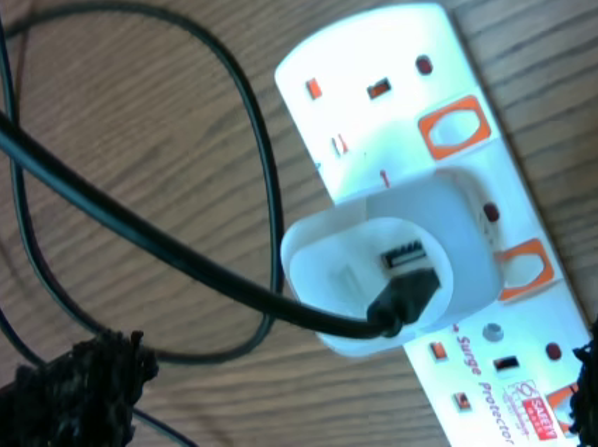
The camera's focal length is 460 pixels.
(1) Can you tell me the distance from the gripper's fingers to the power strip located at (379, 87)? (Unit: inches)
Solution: Estimated at 3.7 inches.
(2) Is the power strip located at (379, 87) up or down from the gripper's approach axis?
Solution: It's up.
